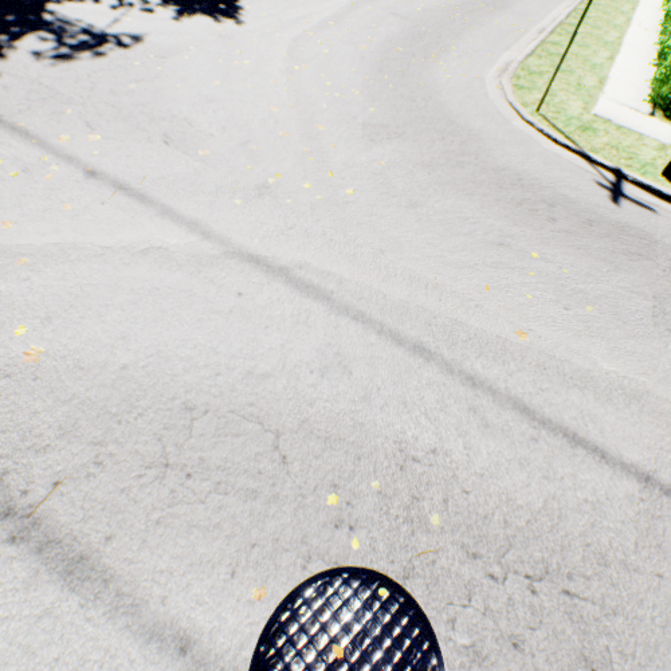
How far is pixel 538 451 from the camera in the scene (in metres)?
3.59

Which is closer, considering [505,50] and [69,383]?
[69,383]

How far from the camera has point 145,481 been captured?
3.12 m

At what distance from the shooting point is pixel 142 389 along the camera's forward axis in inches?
138

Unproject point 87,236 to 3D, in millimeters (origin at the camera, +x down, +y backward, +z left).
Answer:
(-983, -4379, 2401)

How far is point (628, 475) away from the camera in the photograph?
355 cm

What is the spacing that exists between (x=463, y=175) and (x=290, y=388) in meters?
4.33

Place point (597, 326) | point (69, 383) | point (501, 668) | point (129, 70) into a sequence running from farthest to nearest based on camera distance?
point (129, 70), point (597, 326), point (69, 383), point (501, 668)

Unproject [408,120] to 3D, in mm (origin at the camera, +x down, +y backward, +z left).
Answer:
(-3598, -6850, -1234)

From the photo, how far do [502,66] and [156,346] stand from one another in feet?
32.4

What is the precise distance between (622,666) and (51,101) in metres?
8.14

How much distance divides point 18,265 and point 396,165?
4.52 m

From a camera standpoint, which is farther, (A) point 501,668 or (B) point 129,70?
(B) point 129,70

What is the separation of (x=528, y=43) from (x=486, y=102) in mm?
4921

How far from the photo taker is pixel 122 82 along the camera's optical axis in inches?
247

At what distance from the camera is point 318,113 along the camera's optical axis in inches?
257

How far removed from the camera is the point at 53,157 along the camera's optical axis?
16.5 ft

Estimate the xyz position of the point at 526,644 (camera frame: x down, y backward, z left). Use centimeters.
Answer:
(197, -279, -124)

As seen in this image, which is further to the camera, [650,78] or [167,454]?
[650,78]

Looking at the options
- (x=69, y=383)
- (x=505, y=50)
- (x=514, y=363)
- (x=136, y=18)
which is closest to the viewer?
(x=69, y=383)

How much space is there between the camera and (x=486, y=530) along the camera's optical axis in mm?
3172

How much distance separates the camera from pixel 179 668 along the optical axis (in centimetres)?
257

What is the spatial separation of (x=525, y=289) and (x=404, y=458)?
8.54 ft
